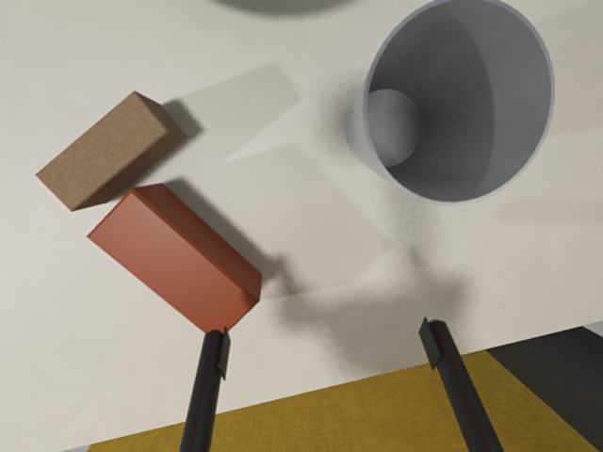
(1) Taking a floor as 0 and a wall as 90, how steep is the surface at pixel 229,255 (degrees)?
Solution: 90 deg
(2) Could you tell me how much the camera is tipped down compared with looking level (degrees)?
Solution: 77 deg
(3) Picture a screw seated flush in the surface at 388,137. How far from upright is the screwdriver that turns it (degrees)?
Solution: 0 deg
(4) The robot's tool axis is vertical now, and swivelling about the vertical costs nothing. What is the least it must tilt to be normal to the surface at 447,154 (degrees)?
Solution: 81 deg
